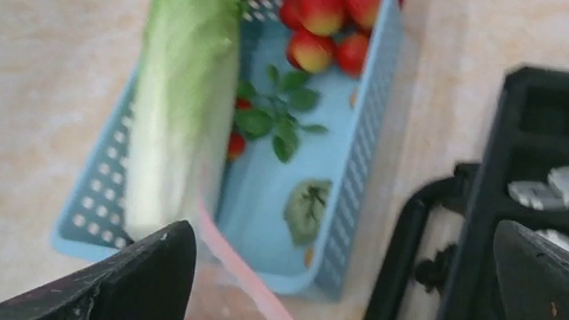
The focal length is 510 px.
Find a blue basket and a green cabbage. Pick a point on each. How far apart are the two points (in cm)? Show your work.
Blue basket: at (255, 212), depth ≈ 43.3 cm
Green cabbage: at (189, 70), depth ≈ 39.6 cm
Offset in the image plane ≈ 12.2 cm
Depth offset = 43.3 − 39.6 = 3.7 cm
Total distance = √(offset in the image plane² + depth offset²) = √(12.2² + 3.7²) = 12.7 cm
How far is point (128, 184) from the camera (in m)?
0.384
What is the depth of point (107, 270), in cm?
10.0
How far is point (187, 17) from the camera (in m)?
0.401
